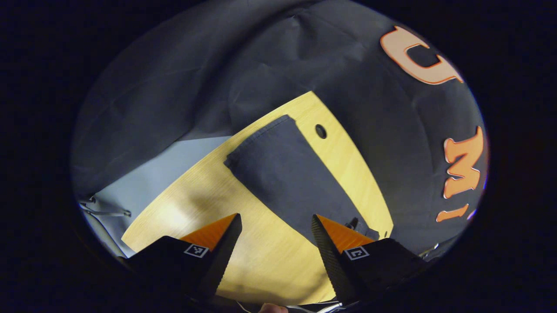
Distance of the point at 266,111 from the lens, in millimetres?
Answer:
Its depth is about 655 mm.
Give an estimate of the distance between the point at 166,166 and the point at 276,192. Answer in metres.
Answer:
Estimated: 0.868 m.
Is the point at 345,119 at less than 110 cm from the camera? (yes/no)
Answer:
yes
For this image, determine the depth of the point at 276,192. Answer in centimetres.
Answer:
Roughly 27.1 cm from the viewpoint.
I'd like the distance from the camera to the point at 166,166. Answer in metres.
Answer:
About 0.709 m.
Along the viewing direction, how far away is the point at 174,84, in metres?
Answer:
0.334 m, roughly.
